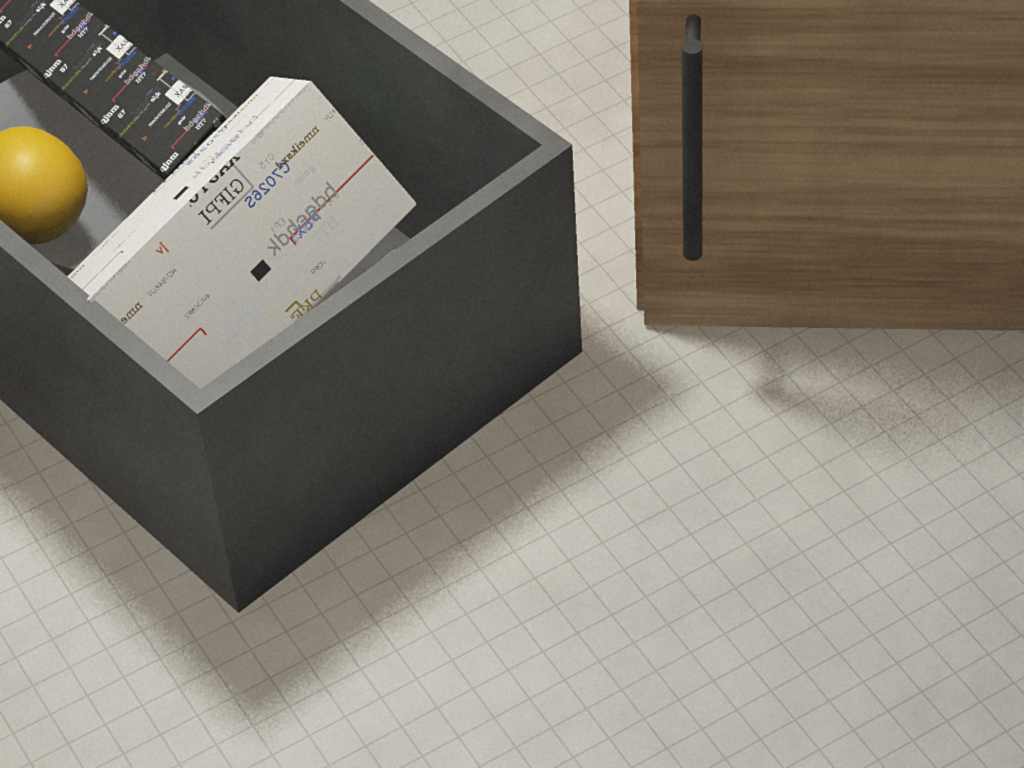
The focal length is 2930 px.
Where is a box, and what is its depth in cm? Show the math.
Location: (246, 232)
Endpoints: (142, 339), (353, 131)
Size in the image = sqrt((353 - 142)**2 + (339 - 131)**2) = 296 px
Real size ~ 15.8 cm
Depth = focal length * real size / size in the image = 2930 * 15.8 / 296 = 156.4 cm
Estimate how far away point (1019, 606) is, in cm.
156.3
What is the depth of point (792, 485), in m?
1.623
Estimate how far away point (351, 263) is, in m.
1.564
